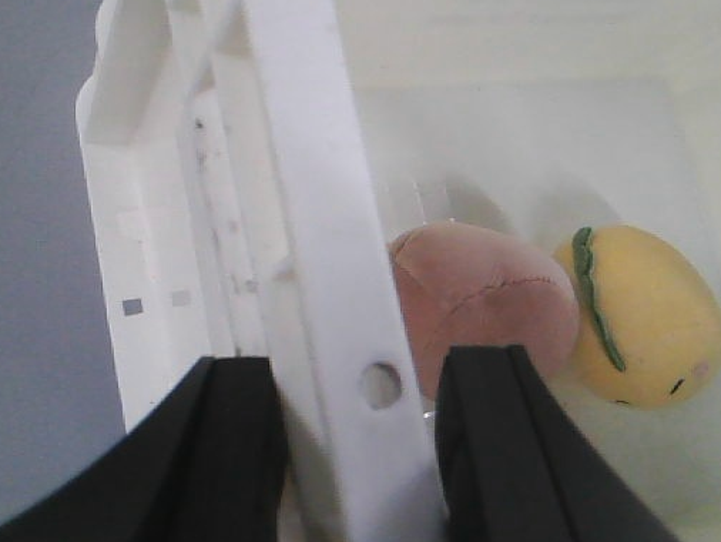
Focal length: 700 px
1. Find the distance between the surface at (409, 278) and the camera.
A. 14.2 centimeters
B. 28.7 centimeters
B
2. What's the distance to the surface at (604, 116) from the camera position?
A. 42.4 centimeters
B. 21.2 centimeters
A
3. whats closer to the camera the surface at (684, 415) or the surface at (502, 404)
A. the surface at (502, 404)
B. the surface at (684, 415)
A
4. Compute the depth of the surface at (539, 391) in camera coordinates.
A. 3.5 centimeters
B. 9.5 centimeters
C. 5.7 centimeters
B
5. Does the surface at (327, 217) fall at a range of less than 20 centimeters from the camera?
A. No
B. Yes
B
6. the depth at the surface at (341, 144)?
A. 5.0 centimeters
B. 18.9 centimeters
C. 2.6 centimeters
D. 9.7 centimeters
D
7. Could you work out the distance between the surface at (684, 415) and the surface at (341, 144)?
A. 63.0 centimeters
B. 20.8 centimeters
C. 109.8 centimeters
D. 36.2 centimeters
D
